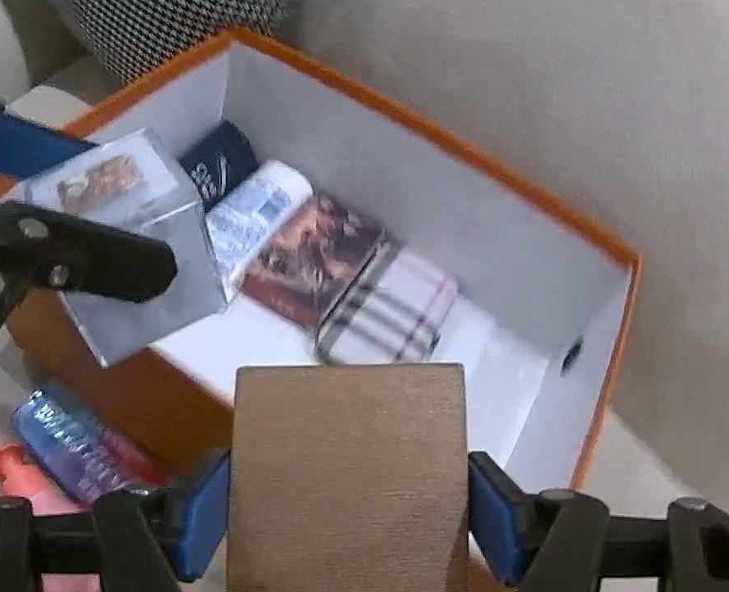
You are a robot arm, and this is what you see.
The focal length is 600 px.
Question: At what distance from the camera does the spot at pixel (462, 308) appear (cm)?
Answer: roughly 42.0 cm

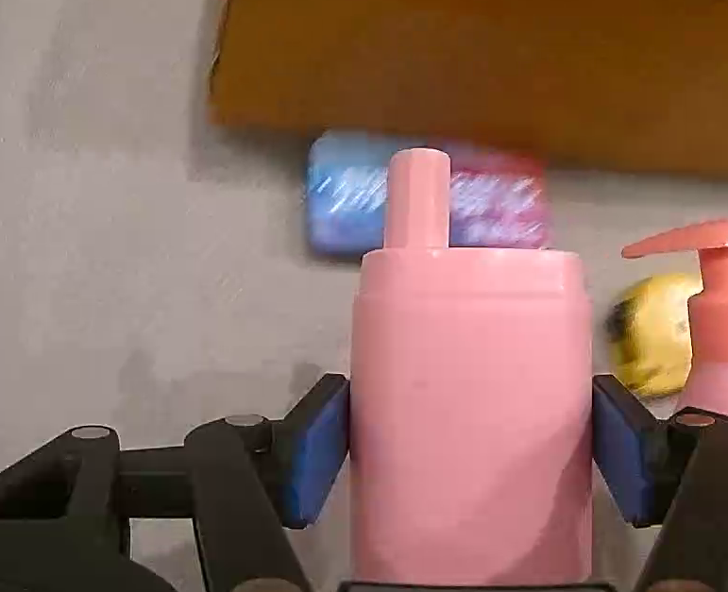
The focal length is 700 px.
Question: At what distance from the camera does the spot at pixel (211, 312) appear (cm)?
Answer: roughly 23.8 cm

